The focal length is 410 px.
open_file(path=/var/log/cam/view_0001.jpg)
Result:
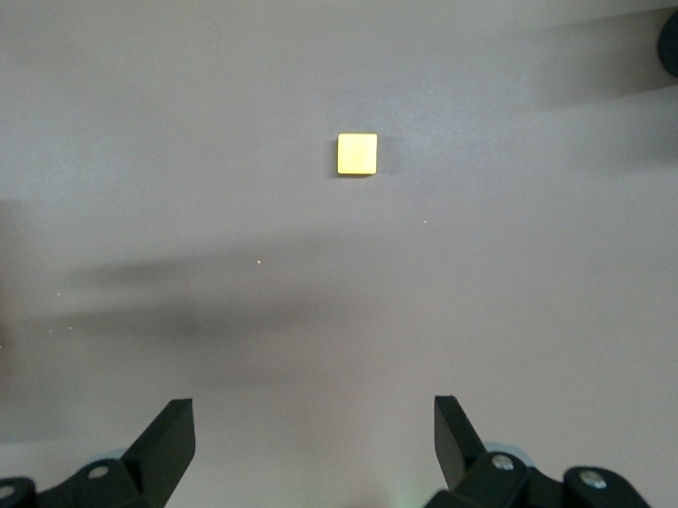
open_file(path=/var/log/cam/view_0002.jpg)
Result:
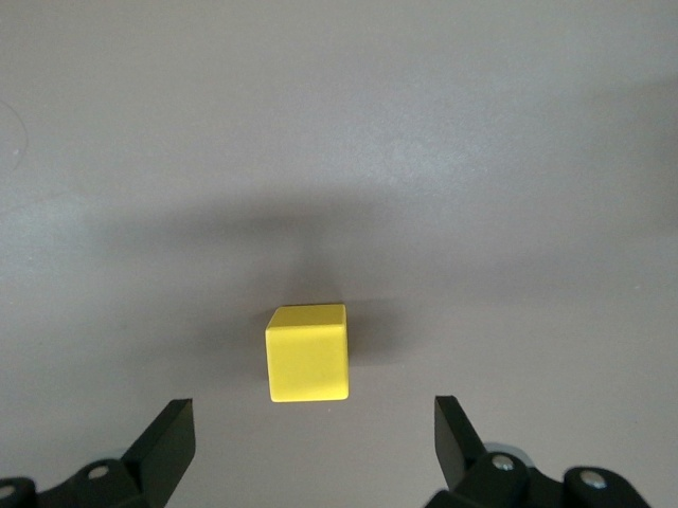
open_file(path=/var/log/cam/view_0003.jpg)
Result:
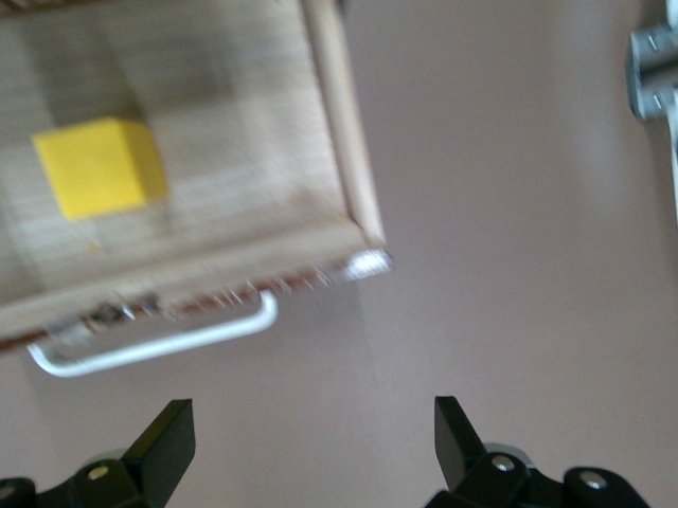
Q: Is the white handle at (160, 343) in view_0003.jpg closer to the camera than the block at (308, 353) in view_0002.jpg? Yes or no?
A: no
